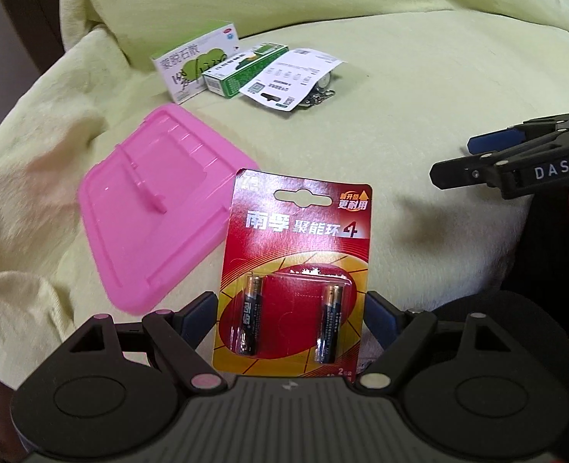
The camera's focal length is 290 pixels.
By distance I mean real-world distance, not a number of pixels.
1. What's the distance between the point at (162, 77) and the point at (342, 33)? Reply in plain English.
The actual distance between the point at (162, 77) and the point at (342, 33) is close to 30.7 centimeters.
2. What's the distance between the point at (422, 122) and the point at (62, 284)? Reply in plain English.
The actual distance between the point at (422, 122) and the point at (62, 284) is close to 43.2 centimeters.
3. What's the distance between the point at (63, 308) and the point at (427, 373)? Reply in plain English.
The actual distance between the point at (63, 308) and the point at (427, 373) is close to 32.5 centimeters.
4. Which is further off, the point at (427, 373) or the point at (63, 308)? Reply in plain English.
Comparing how far the point at (427, 373) and the point at (63, 308) are from the camera, the farther is the point at (63, 308).
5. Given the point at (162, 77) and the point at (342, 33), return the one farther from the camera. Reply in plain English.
Between the point at (342, 33) and the point at (162, 77), the one that lies farther from the camera is the point at (342, 33).
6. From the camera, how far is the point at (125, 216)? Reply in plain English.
From the viewpoint of this photo, the point at (125, 216) is 26.2 centimeters away.
